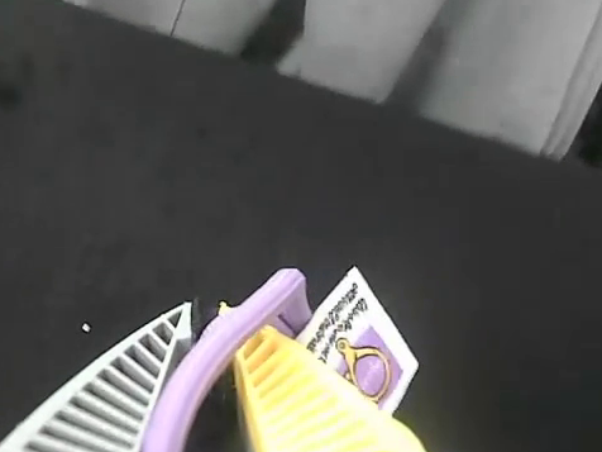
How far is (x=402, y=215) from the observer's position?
0.426 m

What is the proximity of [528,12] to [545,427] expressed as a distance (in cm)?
38.5

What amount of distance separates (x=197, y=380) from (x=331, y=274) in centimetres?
29.5

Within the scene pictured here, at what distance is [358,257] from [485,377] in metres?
0.110

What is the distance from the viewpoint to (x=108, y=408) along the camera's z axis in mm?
95

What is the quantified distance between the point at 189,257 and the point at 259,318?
0.914 feet

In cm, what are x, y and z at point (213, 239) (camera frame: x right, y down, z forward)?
(-6.2, 1.0, 39.8)

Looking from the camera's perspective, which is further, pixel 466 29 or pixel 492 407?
pixel 466 29

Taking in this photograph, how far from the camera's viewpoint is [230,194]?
1.371 ft

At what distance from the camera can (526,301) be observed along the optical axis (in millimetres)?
404

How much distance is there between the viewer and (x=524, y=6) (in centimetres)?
55.5

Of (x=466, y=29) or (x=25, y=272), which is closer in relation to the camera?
(x=25, y=272)

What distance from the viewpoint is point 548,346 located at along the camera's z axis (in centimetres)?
38.9

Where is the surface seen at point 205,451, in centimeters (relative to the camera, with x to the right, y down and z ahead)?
(-5.5, 13.0, 32.9)

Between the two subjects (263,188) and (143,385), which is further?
(263,188)

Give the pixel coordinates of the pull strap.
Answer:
[253,301]

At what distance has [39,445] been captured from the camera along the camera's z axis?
0.277ft

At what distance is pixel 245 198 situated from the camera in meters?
0.418
